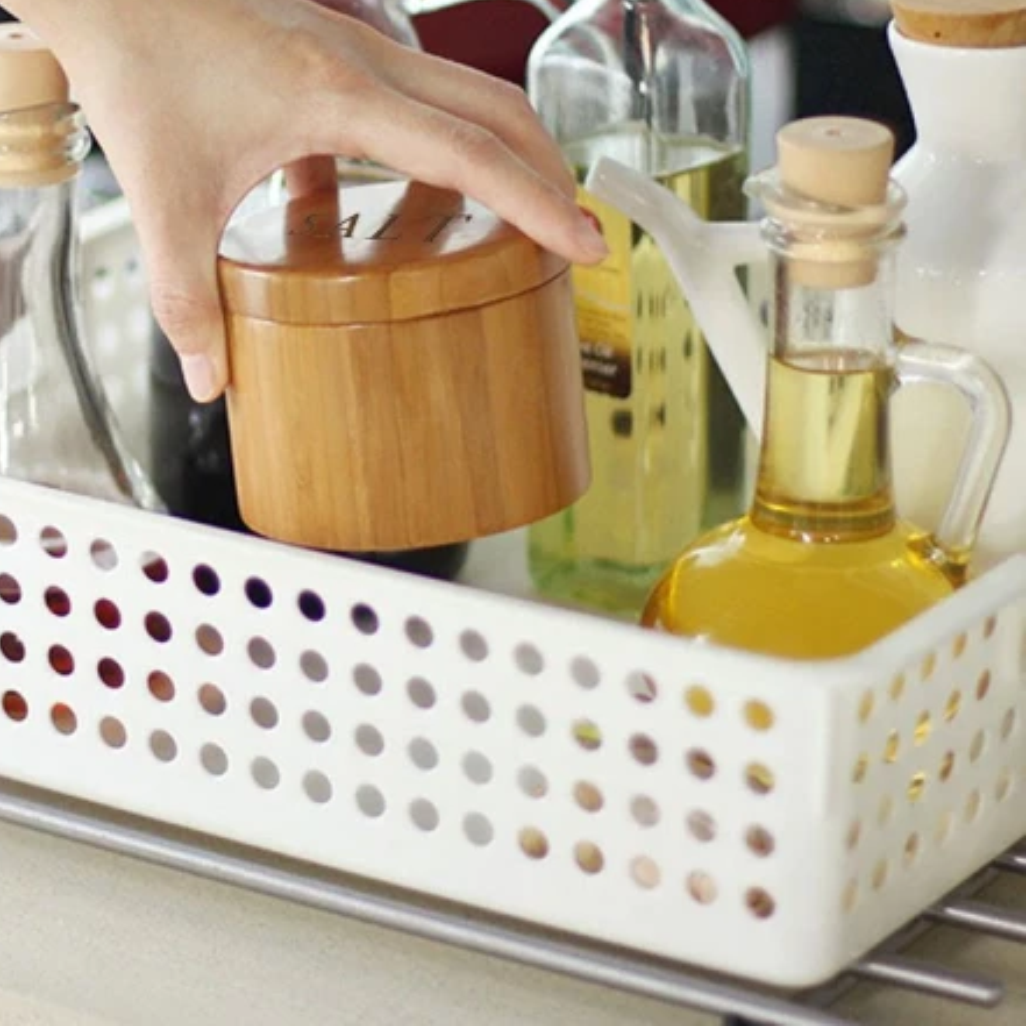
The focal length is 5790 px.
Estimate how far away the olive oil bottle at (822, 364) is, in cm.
149.7
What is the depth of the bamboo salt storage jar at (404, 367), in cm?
149.9
